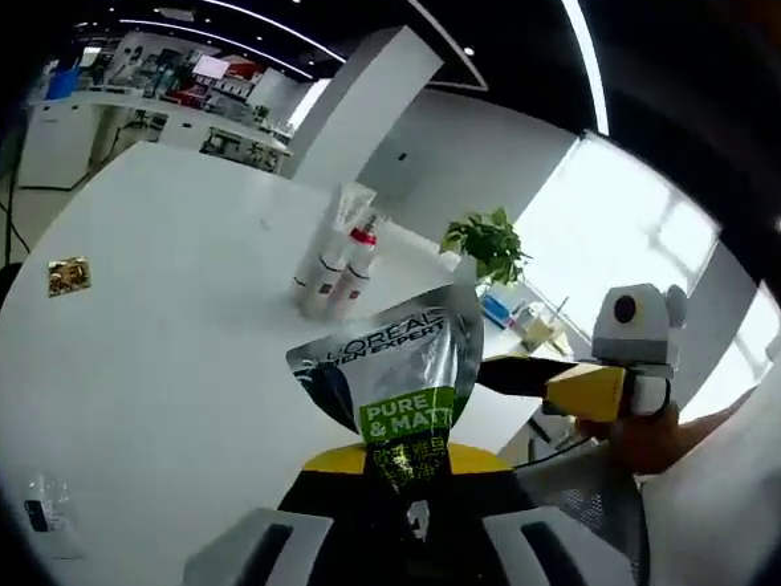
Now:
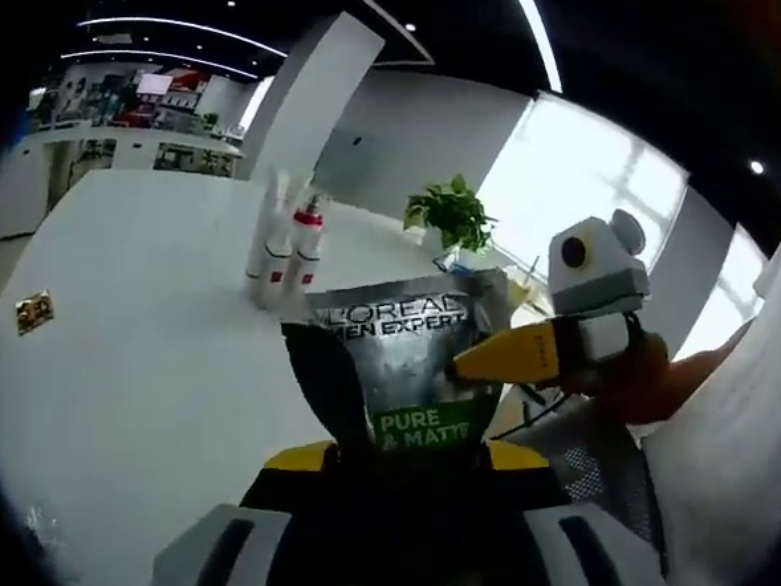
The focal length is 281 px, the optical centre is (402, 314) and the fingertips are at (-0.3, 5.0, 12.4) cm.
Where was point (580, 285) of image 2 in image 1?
[621, 340]
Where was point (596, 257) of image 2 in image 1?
[643, 320]
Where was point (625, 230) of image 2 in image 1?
[675, 304]
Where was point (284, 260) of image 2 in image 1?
[336, 274]
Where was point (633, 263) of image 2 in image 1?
[671, 334]
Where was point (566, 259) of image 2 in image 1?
[617, 313]
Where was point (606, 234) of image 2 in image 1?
[658, 301]
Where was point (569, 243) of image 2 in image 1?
[623, 300]
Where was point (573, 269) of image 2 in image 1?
[620, 324]
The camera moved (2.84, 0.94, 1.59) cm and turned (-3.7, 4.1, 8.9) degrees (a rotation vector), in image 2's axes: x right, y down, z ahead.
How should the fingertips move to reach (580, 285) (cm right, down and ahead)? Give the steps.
In image 1: (621, 340)
Lens distortion: too large to triangulate
Estimated depth ≈ 16.7 cm
Right of the camera ≈ 12.4 cm
Down from the camera ≈ -2.0 cm
From the fingertips = (right, down, depth) − fingertips = (12.4, -2.0, 16.7) − (-0.3, 5.0, 12.4) = (12.7, -7.0, 4.3) cm
Between the fingers? no
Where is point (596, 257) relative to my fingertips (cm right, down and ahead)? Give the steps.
In image 1: (643, 320)
Lens distortion: too large to triangulate
Estimated depth ≈ 15.8 cm
Right of the camera ≈ 13.4 cm
Down from the camera ≈ -4.0 cm
From the fingertips = (right, down, depth) − fingertips = (13.4, -4.0, 15.8) − (-0.3, 5.0, 12.4) = (13.7, -9.0, 3.4) cm
Between the fingers? no
